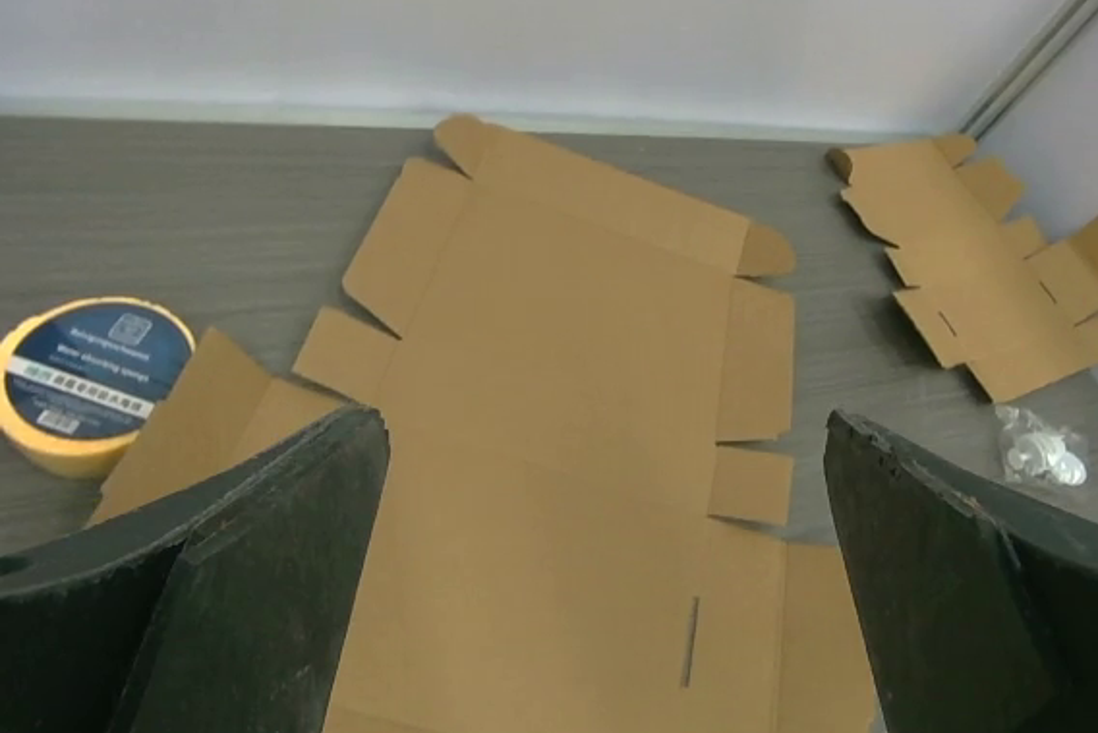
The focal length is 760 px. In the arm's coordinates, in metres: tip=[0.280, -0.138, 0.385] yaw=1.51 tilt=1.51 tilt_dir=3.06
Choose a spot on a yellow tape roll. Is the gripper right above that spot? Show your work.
Yellow tape roll: pixel (87, 378)
Spot straight below the gripper: (415, 722)
Offset right in the image ≈ -0.215 m
Offset up in the image ≈ 0.165 m
Image right, in the arm's axes = (cos(yaw), sin(yaw)) = (cos(1.51), sin(1.51)) = (0.061, 0.998)
Image up, in the arm's axes = (-sin(yaw), cos(yaw)) = (-0.998, 0.061)
Move = offset right * image right + offset up * image up = -0.215 * (0.061, 0.998) + 0.165 * (-0.998, 0.061) = (-0.178, -0.205) m
Goal = tip + move = (0.280, -0.138) + (-0.178, -0.205) = (0.102, -0.343) m
Distance to move = sqrt((-0.178)^2 + (-0.205)^2) = 0.271 m
Lined up (within 0.02 m)? 0.271 >= 0.02, so no
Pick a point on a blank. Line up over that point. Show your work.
Blank: pixel (580, 426)
Spot straight below the gripper: (415, 722)
Offset right in the image ≈ 0.094 m
Offset up in the image ≈ 0.204 m
Image right, in the arm's axes = (cos(yaw), sin(yaw)) = (cos(1.51), sin(1.51)) = (0.061, 0.998)
Image up, in the arm's axes = (-sin(yaw), cos(yaw)) = (-0.998, 0.061)
Move = offset right * image right + offset up * image up = 0.094 * (0.061, 0.998) + 0.204 * (-0.998, 0.061) = (-0.198, 0.106) m
Goal = tip + move = (0.280, -0.138) + (-0.198, 0.106) = (0.082, -0.032) m
Distance to move = sqrt((-0.198)^2 + 0.106^2) = 0.225 m
Lined up before moving (within 0.02 m)? 0.225 >= 0.02, so no
